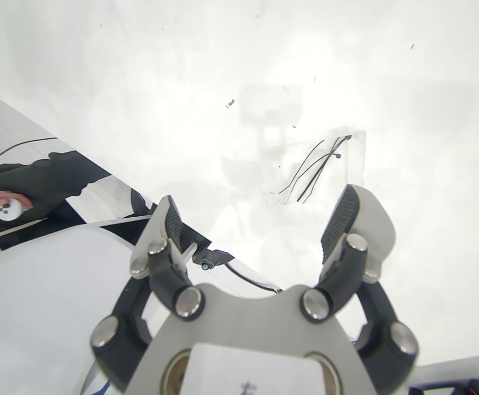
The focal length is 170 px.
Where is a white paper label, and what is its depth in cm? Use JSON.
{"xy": [217, 369], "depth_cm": 4.2}
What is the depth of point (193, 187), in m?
0.25
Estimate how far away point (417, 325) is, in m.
0.26
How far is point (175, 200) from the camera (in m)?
0.27
